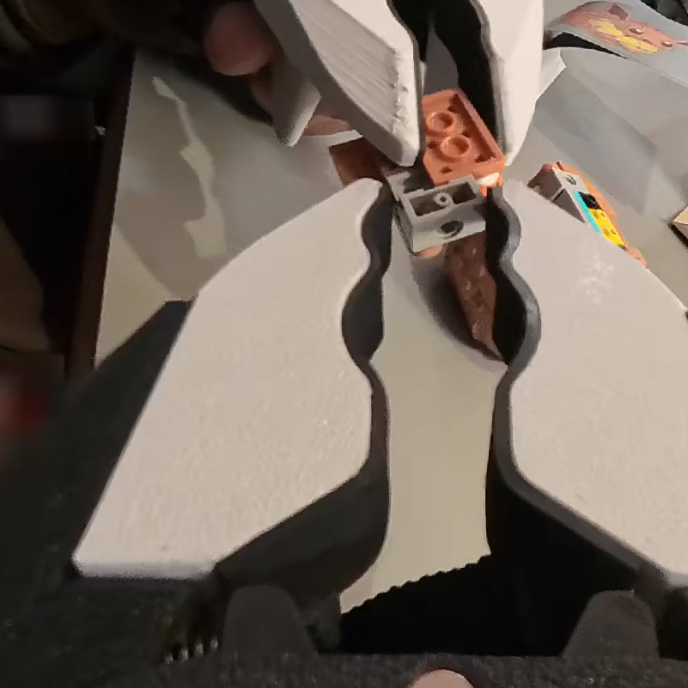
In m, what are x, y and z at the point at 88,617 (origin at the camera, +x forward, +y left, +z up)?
(0.068, 0.021, -0.022)

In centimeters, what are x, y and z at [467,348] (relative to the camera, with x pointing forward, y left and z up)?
(24.7, -4.6, 0.1)

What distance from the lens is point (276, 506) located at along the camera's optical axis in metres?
0.073

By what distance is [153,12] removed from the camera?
0.753 ft

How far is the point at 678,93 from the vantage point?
2.041 feet

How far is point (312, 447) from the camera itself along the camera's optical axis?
7.8 centimetres

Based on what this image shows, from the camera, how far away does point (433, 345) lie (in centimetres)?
23.9

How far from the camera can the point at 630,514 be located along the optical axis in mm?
69

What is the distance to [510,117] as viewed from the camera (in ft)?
0.453

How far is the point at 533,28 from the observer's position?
5.81 inches

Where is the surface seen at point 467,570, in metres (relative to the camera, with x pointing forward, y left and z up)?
(0.201, -0.037, -0.060)

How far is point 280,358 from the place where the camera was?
8.9 cm
